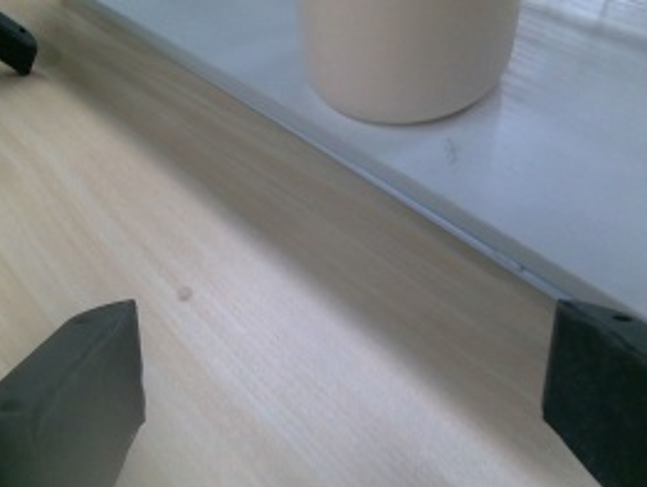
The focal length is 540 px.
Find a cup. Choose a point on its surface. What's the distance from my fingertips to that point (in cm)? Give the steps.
Where the fingertips would meet: pixel (337, 327), depth ≈ 11.2 cm
Cup: pixel (406, 58), depth ≈ 18.4 cm
Forward = object depth - fingertip depth = 18.4 - 11.2 = 7.2 cm
Right of the fingertips ≈ 2.9 cm
Down from the fingertips ≈ -8.8 cm
Straight-line distance = sqrt(forward^2 + right^2 + down^2) = sqrt(7.2^2 + 2.9^2 + (-8.8)^2) = 11.7 cm
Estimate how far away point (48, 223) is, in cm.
23.0
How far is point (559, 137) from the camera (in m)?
0.20
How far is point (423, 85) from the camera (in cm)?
19.2
